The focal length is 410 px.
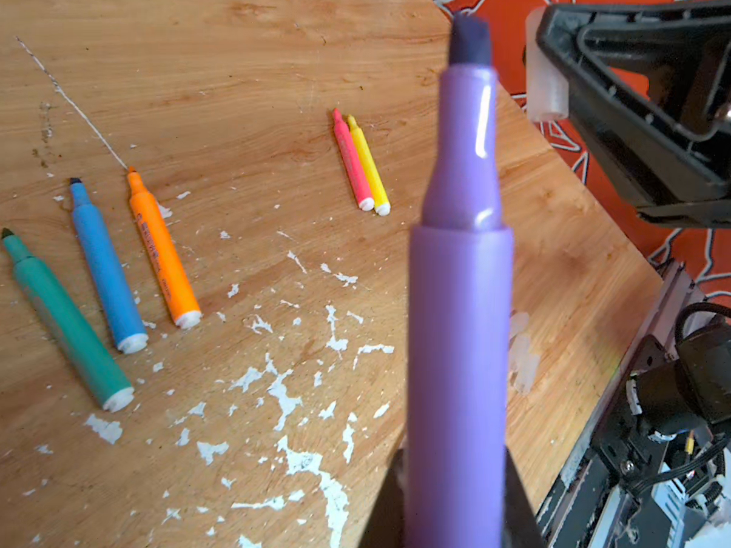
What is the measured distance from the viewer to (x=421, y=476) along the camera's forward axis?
0.058 m

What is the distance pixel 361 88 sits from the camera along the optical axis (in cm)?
48.8

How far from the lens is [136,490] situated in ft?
0.852

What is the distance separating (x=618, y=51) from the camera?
0.459 ft

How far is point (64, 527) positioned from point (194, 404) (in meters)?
0.072

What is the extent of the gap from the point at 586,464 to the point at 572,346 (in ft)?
0.358

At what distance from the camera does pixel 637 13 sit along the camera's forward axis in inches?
4.73

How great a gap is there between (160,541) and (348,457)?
108 millimetres

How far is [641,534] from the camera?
1.142 ft

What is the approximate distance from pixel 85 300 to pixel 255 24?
1.087ft

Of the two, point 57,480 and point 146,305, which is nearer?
point 57,480

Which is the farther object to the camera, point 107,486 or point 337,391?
point 337,391

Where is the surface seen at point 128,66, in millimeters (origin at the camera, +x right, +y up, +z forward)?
(-198, 168, 382)

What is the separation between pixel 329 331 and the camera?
337mm

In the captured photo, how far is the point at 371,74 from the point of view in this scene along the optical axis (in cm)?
51.0

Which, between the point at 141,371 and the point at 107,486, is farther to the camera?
the point at 141,371

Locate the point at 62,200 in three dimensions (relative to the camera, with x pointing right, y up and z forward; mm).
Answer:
(-198, 49, 315)

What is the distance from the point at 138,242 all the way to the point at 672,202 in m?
0.327

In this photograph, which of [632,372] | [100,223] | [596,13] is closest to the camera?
[596,13]

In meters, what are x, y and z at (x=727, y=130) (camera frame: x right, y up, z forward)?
(0.115, 0.042, 0.108)

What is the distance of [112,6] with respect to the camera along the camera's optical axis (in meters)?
0.406

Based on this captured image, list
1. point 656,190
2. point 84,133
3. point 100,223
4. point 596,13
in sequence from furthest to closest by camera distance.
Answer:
1. point 84,133
2. point 100,223
3. point 656,190
4. point 596,13

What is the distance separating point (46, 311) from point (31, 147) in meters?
0.123
